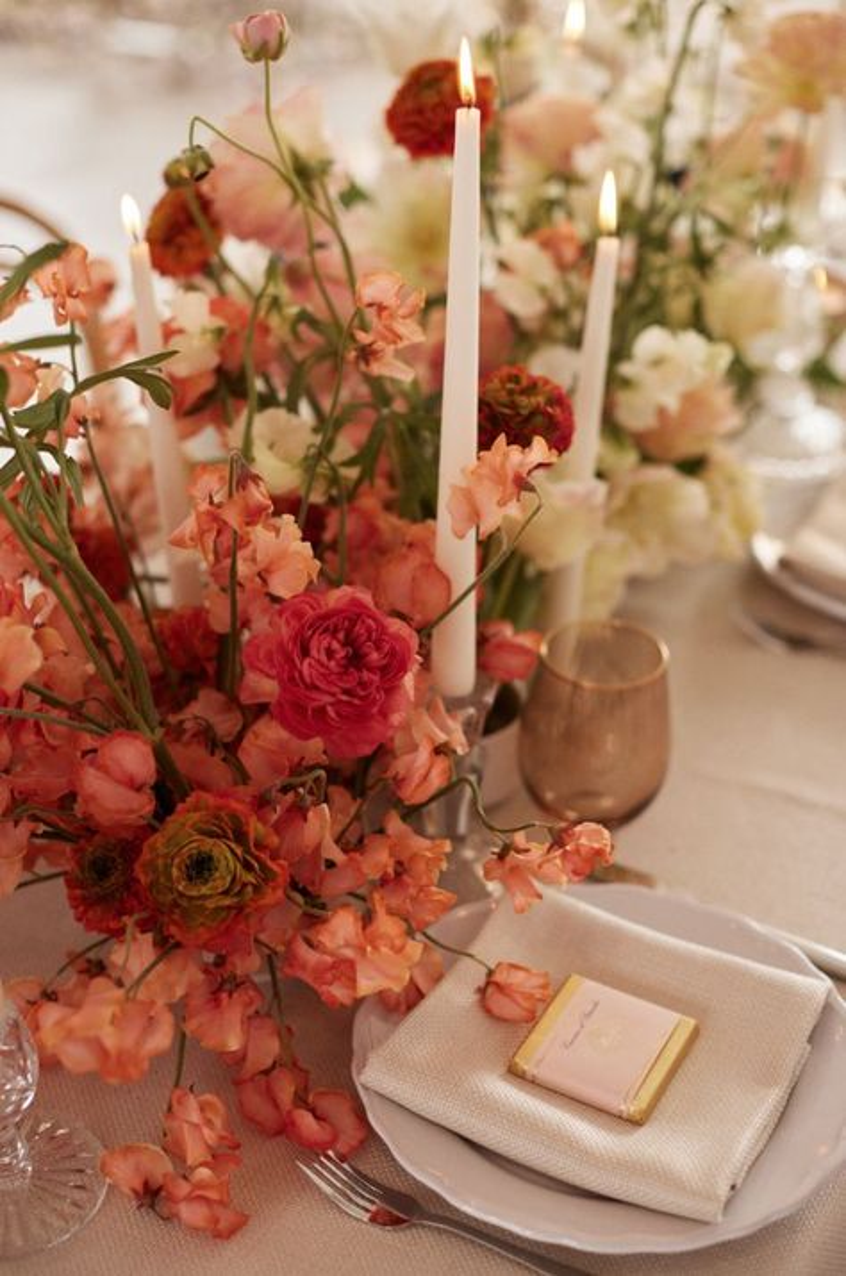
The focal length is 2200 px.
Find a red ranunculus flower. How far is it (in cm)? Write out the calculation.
Pixel: (338, 670)
Edge pixels: (290, 600), (386, 739)
Span in the image = sqrt((386 - 290)^2 + (739 - 600)^2) = 169 px
Physical span ≈ 6.6 cm
Depth = focal length * physical span / span in the image = 2200 * 6.6 / 169 = 85.9 cm
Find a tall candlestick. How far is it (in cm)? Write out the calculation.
Pixel: (459, 404)
Edge pixels: (454, 693), (464, 40)
Span in the image = sqrt((464 - 454)^2 + (693 - 40)^2) = 653 px
Physical span ≈ 27.1 cm
Depth = focal length * physical span / span in the image = 2200 * 27.1 / 653 = 91.3 cm
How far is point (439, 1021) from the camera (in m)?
0.931
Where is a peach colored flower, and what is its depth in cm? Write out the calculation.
Pixel: (259, 181)
Edge pixels: (245, 238), (298, 90)
Span in the image = sqrt((298 - 245)^2 + (238 - 90)^2) = 157 px
Physical span ≈ 7.6 cm
Depth = focal length * physical span / span in the image = 2200 * 7.6 / 157 = 106.5 cm
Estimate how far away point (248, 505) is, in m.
0.866
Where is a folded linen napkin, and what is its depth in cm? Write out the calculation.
Pixel: (575, 1132)
Edge pixels: (382, 1043), (796, 1075)
Span in the image = sqrt((796 - 382)^2 + (1075 - 1043)^2) = 415 px
Physical span ≈ 17.2 cm
Depth = focal length * physical span / span in the image = 2200 * 17.2 / 415 = 91.2 cm
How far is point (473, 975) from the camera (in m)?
0.953
